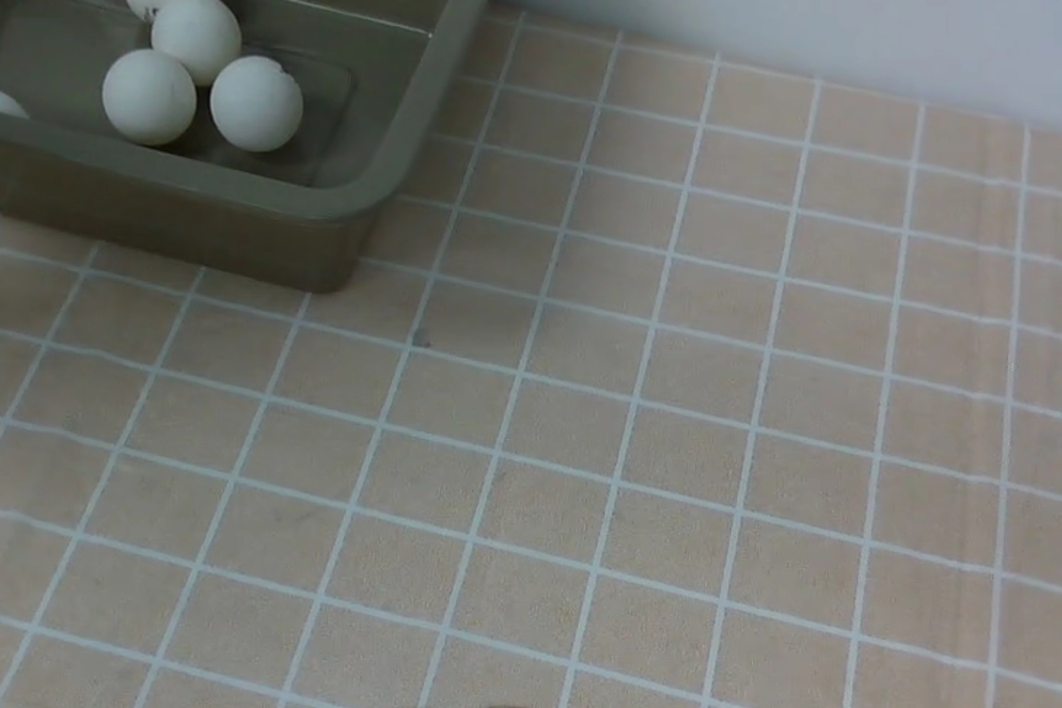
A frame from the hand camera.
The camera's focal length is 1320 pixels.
Q: Would you mind estimating how wide the table tennis ball located at 255,102 is (cm)? No need to be exact.
A: 4
Q: What depth would a depth sensor at the camera report for the table tennis ball located at 255,102 (cm)? No need to be exact.
A: 57
